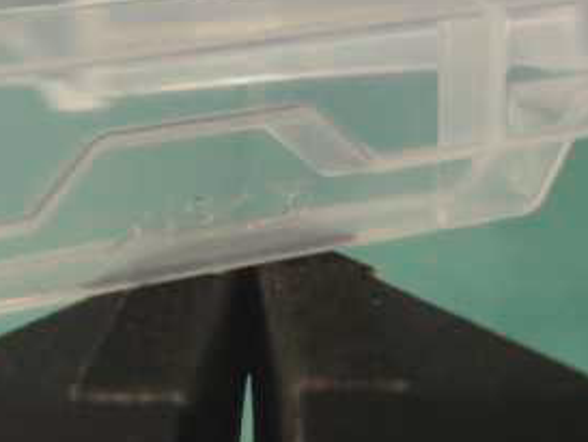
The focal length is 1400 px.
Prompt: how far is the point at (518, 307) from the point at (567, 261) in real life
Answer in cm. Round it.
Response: 2

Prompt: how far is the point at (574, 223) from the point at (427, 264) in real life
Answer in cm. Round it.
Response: 4

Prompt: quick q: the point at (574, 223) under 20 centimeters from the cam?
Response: no

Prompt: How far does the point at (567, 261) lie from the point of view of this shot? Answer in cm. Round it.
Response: 40

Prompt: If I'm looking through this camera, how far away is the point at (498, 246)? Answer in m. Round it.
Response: 0.40

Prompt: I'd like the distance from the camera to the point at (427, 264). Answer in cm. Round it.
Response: 39

